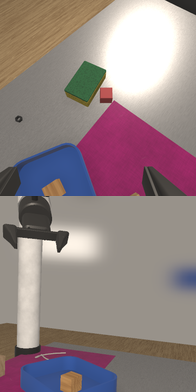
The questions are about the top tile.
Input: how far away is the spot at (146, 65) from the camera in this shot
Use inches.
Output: It's 20.1 inches away.
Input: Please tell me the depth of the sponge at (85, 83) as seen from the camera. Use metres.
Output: Its depth is about 0.434 metres.
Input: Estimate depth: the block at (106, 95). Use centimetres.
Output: 42.7 centimetres from the camera.
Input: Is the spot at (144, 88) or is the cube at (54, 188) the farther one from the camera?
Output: That would be the spot at (144, 88).
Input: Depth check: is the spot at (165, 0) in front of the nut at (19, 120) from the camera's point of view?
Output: No
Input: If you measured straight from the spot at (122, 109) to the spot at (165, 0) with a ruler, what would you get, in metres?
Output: Around 0.512 metres.
